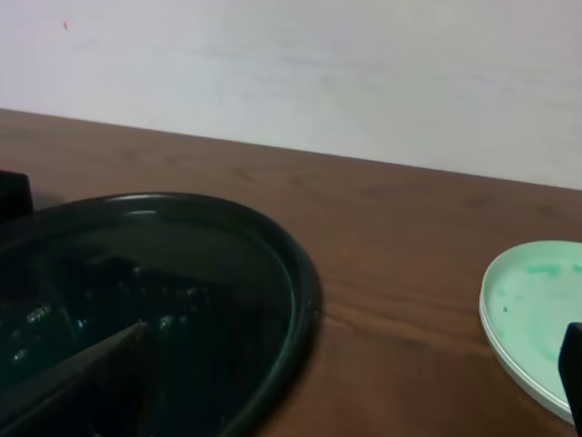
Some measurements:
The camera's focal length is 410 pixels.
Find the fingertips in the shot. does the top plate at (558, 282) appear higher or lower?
higher
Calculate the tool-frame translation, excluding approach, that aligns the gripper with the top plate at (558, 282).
right 18.3 centimetres, then down 13.9 centimetres
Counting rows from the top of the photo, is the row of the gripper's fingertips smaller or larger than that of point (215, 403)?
smaller
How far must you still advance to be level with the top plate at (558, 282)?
~23.3 centimetres
